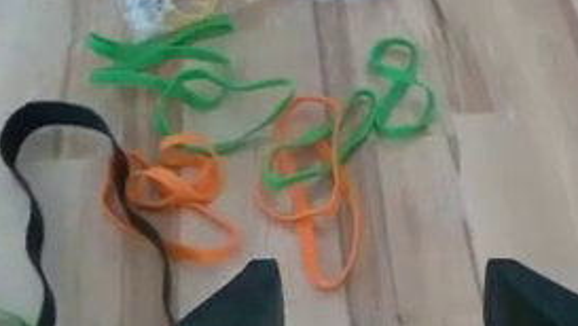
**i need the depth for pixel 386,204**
309 millimeters

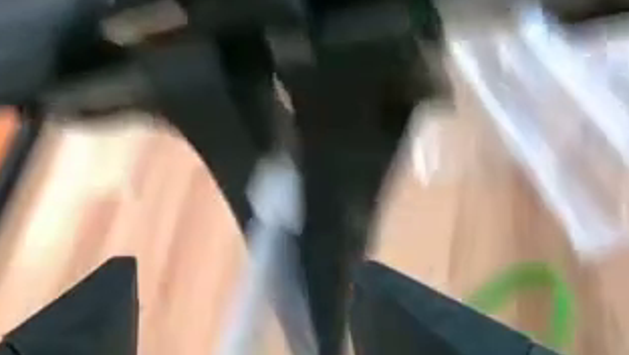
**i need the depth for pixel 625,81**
353 millimeters

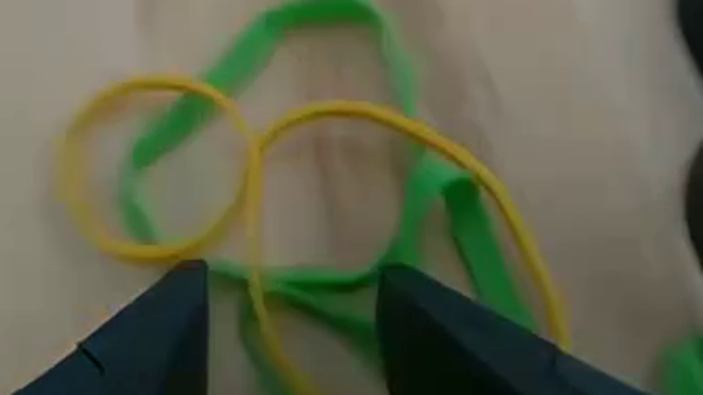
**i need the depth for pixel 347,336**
116 millimeters

